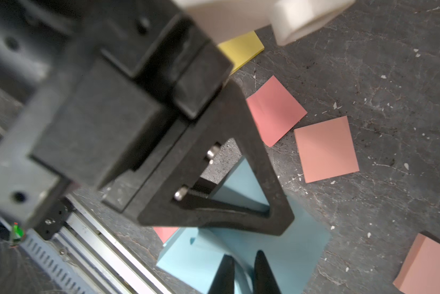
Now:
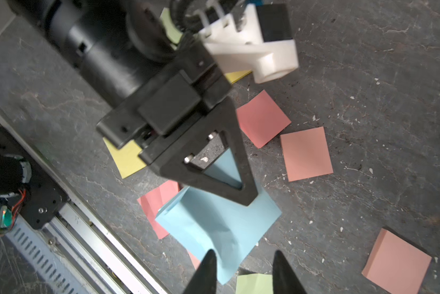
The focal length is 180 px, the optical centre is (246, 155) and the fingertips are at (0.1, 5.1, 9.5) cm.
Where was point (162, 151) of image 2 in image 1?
[135, 192]
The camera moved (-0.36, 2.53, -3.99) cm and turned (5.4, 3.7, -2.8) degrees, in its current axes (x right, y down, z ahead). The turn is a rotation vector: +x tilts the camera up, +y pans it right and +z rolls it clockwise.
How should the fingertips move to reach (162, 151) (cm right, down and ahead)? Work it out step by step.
In image 1: (135, 192)
Lens distortion: small
With the camera's turn undone = (135, 192) rotated by (-5.4, -3.7, 2.8) degrees = (113, 206)
Disparity in y = 206 − 151 = 55 px
Pixels from centre = 206 − 155 = 51 px
Depth = (focal length × move down − pixels from centre × move ahead) / disparity = (180 × 2.53 − 51 × (-3.99)) / 55 = (455.4 − (-203.49)) / 55 = 658.89 / 55 = 12.0 cm
Right of the camera = (x − centre x) × depth / focal length = (162 − 246) × 12.0 / 180 = -5.6 cm
Down from the camera = (y − centre y) × depth / focal length = (151 − 155) × 12.0 / 180 = -0.3 cm
Offset = (right, down, depth) − fingertips = (-5.6, -0.3, 12.0) − (0.1, 5.1, 9.5) = (-5.7, -5.4, 2.5) cm
Is that point where the fingertips would close? no
